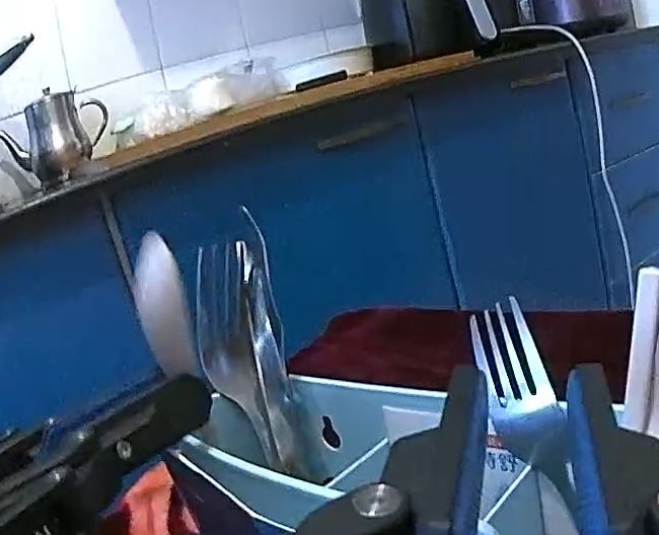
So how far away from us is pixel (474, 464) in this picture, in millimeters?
Roughly 99 millimeters from the viewpoint.
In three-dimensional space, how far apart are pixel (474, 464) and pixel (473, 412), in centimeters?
I get 1 centimeter.
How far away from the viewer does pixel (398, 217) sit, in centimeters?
Roughly 90 centimeters from the viewpoint.
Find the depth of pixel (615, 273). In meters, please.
It's roughly 1.19 meters from the lens.
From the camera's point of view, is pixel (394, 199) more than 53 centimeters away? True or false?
True
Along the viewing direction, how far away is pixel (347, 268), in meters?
0.87 meters from the camera.
